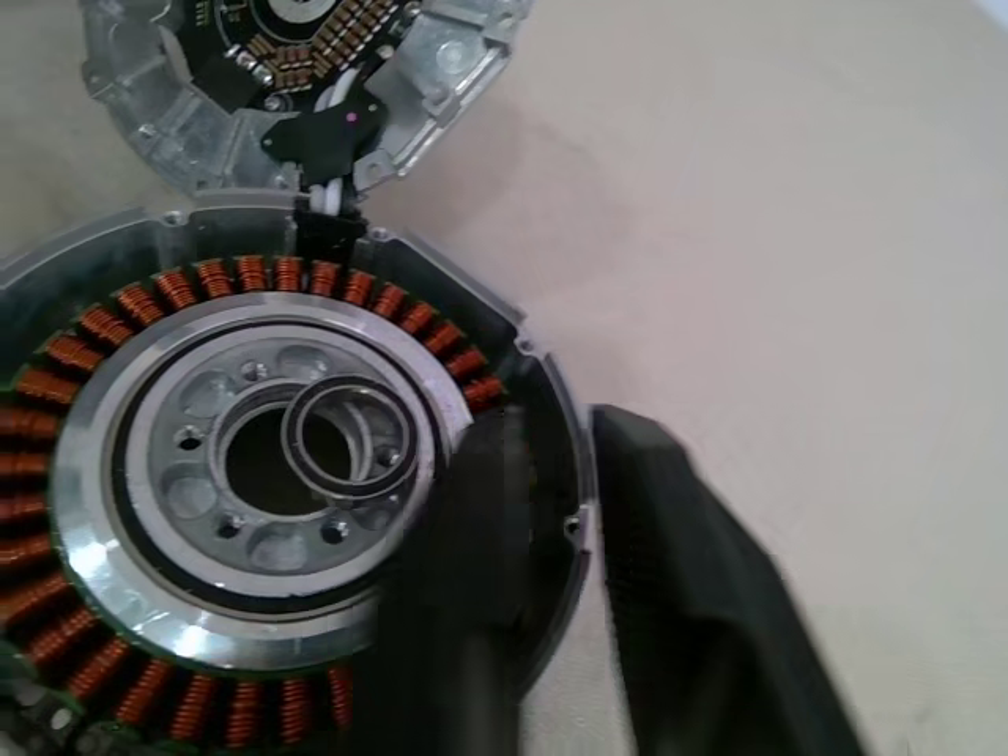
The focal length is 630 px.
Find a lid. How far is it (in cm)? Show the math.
Pixel: (320, 98)
Endpoints: (107, 107), (466, 107)
Apparent size = 466 - 107 = 359 px
Physical size ≈ 6.3 cm
Depth = focal length × physical size / apparent size = 630 × 6.3 / 359 = 11.1 cm
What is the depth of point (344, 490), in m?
0.09
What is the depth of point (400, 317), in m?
0.11
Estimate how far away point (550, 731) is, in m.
0.09
